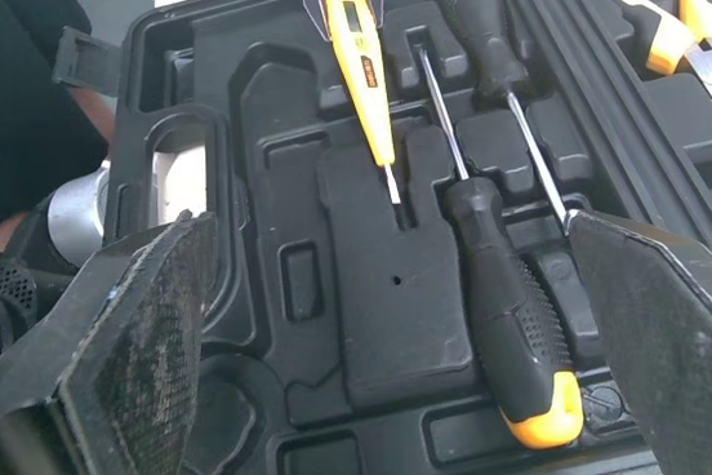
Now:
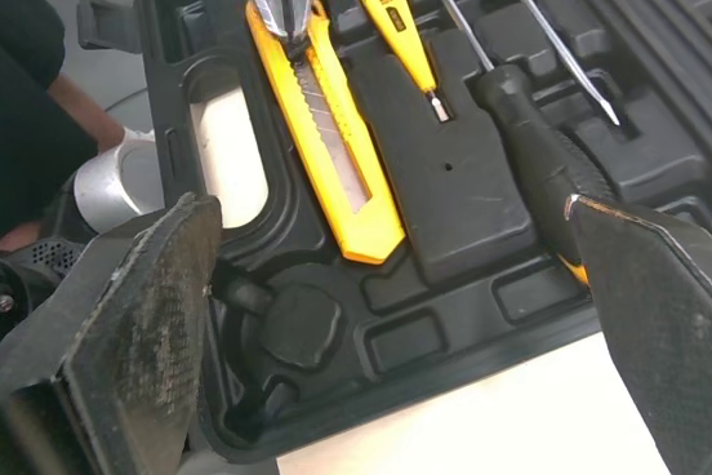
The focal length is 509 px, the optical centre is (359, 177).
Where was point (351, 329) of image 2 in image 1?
[265, 440]
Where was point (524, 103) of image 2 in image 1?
[490, 224]
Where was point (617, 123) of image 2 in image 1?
hidden
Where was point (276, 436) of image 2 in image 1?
out of view
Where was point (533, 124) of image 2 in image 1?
[495, 250]
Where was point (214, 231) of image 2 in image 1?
on the gripper
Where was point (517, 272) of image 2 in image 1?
[450, 412]
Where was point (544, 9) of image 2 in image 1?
[531, 121]
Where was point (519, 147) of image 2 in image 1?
[476, 271]
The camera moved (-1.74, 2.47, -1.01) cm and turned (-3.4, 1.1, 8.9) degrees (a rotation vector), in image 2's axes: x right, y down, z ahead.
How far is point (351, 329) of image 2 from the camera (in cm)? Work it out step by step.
Match in image 1: (265, 440)
Lens distortion: small
Corrected for the turn = (265, 440) rotated by (3.4, -1.1, -8.9) degrees = (296, 415)
Parallax in y = 415 - 329 = 86 px
Pixels from centre = 415 - 177 = 238 px
Depth = (focal length * move down - pixels from centre * move ahead) / parallax = (509 * 2.47 - 238 * (-1.01)) / 86 = (1257.23 - (-240.38)) / 86 = 1497.61 / 86 = 17.4 cm
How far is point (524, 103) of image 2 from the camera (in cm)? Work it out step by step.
Match in image 1: (490, 224)
Lens distortion: small
Corrected for the turn = (490, 224) rotated by (3.4, -1.1, -8.9) degrees = (483, 174)
Parallax in y = 174 - 103 = 71 px
Pixels from centre = 174 - 177 = -3 px
Depth = (focal length * move down - pixels from centre * move ahead) / parallax = (509 * 2.47 - (-3) * (-1.01)) / 71 = (1257.23 - 3.03) / 71 = 1254.2 / 71 = 17.7 cm
